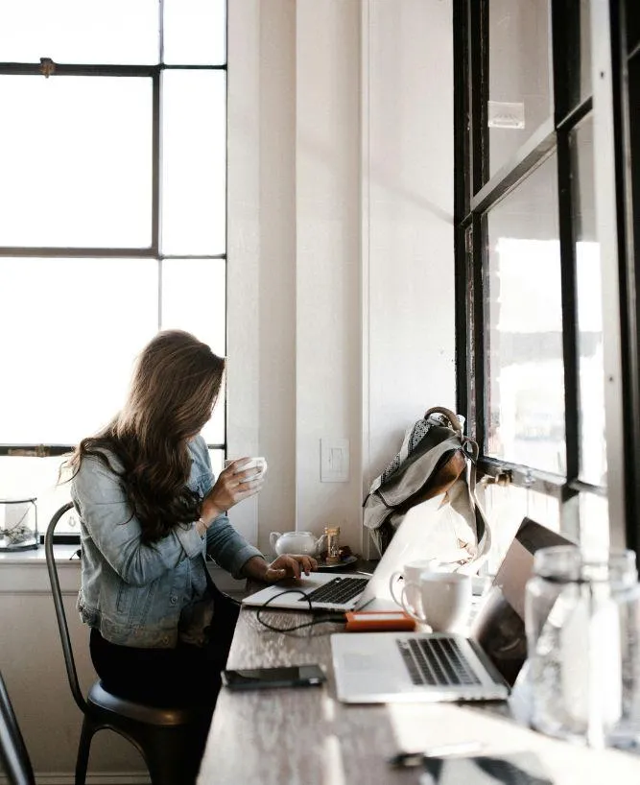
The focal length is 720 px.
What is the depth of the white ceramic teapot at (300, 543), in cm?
204.3
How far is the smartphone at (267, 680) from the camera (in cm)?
106.9
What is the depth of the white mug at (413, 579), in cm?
133.8
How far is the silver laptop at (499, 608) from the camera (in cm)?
111.4
